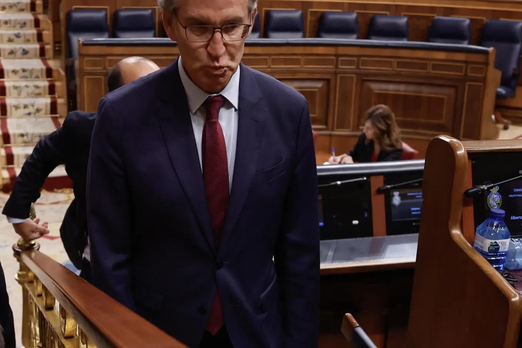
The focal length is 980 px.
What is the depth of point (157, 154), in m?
1.897
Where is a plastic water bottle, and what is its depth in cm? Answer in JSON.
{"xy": [493, 238], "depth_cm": 229.4}
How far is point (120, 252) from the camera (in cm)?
192.6
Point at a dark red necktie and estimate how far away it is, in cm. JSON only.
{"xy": [214, 186], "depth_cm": 192.3}
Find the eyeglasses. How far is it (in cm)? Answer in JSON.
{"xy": [211, 30], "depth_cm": 185.7}
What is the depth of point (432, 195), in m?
2.360
